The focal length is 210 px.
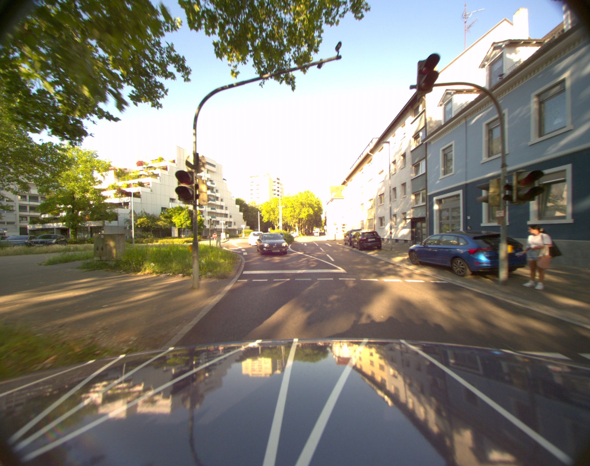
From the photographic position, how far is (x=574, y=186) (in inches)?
285

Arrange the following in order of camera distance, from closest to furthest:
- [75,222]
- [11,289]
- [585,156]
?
[11,289], [585,156], [75,222]

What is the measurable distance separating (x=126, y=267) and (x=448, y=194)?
1766 centimetres

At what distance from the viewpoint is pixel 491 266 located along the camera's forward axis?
20.5 ft

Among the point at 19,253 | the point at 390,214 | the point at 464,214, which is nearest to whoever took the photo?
the point at 464,214

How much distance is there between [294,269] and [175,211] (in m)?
51.2

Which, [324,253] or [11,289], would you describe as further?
[324,253]

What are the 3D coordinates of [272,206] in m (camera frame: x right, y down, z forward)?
(-7.93, -9.55, 69.97)

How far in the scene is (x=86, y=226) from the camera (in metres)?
37.5

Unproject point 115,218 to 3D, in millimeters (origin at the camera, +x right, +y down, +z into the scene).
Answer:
(-34809, -3255, 39798)

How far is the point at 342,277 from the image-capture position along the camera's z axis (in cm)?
757

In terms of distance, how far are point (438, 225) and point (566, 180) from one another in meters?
7.38

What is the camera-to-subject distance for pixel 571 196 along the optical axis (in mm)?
7303

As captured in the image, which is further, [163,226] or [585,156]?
[163,226]

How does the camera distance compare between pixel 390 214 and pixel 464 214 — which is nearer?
pixel 464 214

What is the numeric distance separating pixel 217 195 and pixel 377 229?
59.7m

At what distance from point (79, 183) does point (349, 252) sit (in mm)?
47083

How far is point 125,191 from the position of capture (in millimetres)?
46127

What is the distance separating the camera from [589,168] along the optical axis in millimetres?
6833

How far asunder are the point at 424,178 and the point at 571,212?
9.48m

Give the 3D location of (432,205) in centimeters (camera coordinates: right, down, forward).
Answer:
(992, -216, 1503)

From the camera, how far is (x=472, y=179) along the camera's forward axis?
11560 mm

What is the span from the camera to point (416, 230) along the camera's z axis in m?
17.6
